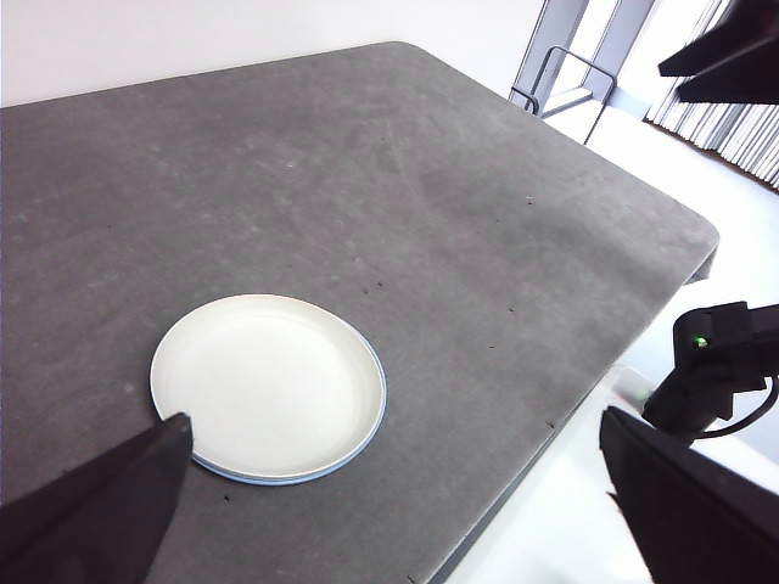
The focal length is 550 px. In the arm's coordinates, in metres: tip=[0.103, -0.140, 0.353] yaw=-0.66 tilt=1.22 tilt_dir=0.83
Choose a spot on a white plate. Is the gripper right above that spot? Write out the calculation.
White plate: at (280, 386)
Spot straight below the gripper: below the image
Offset right in the image ≈ -0.052 m
Offset up in the image ≈ 0.266 m
Image right, in the arm's axes = (cos(yaw), sin(yaw)) = (cos(-0.66), sin(-0.66)) = (0.790, -0.613)
Image up, in the arm's axes = (-sin(yaw), cos(yaw)) = (0.613, 0.790)
Move = offset right * image right + offset up * image up = -0.052 * (0.790, -0.613) + 0.266 * (0.613, 0.790) = (0.122, 0.242) m
Goal = tip + move = (0.103, -0.140) + (0.122, 0.242) = (0.225, 0.102) m
Distance to move = sqrt(0.122^2 + 0.242^2) = 0.271 m
Lined up (within 0.02 m)? 0.271 >= 0.02, so no
